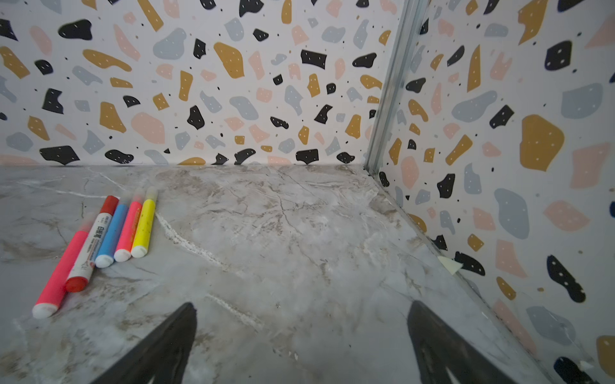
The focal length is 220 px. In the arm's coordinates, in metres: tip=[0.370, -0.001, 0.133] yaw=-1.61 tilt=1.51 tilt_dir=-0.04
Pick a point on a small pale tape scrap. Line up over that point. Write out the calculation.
Small pale tape scrap: pixel (449, 264)
Where the gripper would land: below the picture
Offset right in the picture ≈ 0.221 m
Offset up in the picture ≈ 0.155 m
Picture right, in the arm's axes = (cos(yaw), sin(yaw)) = (cos(-1.61), sin(-1.61)) = (-0.039, -0.999)
Picture up, in the arm's axes = (-sin(yaw), cos(yaw)) = (0.999, -0.039)
Move = offset right * picture right + offset up * picture up = 0.221 * (-0.039, -0.999) + 0.155 * (0.999, -0.039) = (0.146, -0.227) m
Goal = tip + move = (0.370, -0.001) + (0.146, -0.227) = (0.516, -0.228) m
Distance to move = sqrt(0.146^2 + (-0.227)^2) = 0.270 m
Already lined up (within 0.02 m)? 0.270 >= 0.02, so no
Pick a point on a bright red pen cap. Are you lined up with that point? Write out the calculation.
Bright red pen cap: pixel (110, 202)
Where the gripper would land: below the picture
Offset right in the picture ≈ -0.262 m
Offset up in the picture ≈ 0.200 m
Picture right, in the arm's axes = (cos(yaw), sin(yaw)) = (cos(-1.61), sin(-1.61)) = (-0.039, -0.999)
Picture up, in the arm's axes = (-sin(yaw), cos(yaw)) = (0.999, -0.039)
Move = offset right * picture right + offset up * picture up = -0.262 * (-0.039, -0.999) + 0.200 * (0.999, -0.039) = (0.210, 0.254) m
Goal = tip + move = (0.370, -0.001) + (0.210, 0.254) = (0.580, 0.253) m
Distance to move = sqrt(0.210^2 + 0.254^2) = 0.330 m
Lined up (within 0.02 m)? 0.330 >= 0.02, so no
